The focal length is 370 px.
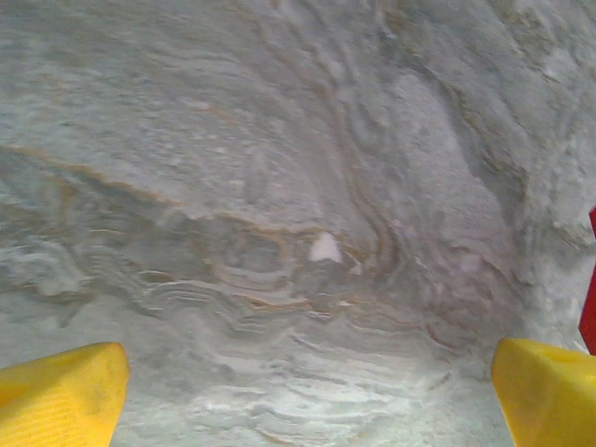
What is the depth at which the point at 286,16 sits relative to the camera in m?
0.197

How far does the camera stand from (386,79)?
23.2cm

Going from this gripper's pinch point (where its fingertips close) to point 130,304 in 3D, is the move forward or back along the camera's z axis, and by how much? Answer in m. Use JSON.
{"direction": "forward", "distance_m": 0.075}

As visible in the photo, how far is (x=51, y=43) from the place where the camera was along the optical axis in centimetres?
14.8

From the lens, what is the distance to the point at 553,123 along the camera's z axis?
0.326m

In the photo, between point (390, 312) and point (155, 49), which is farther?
point (390, 312)

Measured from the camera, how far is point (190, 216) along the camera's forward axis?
179mm

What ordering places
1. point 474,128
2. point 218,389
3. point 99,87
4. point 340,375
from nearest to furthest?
1. point 99,87
2. point 218,389
3. point 340,375
4. point 474,128

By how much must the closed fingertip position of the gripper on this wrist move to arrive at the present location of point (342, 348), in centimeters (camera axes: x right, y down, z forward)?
(2.3, 4.3, 13.5)

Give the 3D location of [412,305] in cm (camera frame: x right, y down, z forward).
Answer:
(7.6, 5.7, 25.4)

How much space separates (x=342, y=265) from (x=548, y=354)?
0.147m

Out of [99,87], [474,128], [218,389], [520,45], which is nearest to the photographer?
[99,87]

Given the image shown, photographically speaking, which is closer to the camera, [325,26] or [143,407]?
[143,407]

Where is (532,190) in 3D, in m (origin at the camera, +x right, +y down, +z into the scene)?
(0.201, -0.029, 0.316)

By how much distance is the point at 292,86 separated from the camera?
20.1 cm

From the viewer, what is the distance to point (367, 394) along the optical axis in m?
0.240

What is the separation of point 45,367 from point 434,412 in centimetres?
27.3

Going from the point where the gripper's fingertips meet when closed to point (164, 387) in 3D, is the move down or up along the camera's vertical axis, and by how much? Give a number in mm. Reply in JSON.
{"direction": "down", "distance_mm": 45}

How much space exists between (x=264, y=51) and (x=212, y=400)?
7.30 inches

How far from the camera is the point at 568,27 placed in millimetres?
329

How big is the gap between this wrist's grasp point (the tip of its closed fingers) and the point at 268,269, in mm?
110

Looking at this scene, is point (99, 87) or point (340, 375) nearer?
point (99, 87)

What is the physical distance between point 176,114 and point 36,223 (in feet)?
0.248

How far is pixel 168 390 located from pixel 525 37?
36.5cm

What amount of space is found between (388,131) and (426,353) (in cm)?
16.0

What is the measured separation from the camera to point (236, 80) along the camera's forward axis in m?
0.186

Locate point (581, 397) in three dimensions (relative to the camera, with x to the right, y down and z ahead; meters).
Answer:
(0.050, 0.031, 0.065)
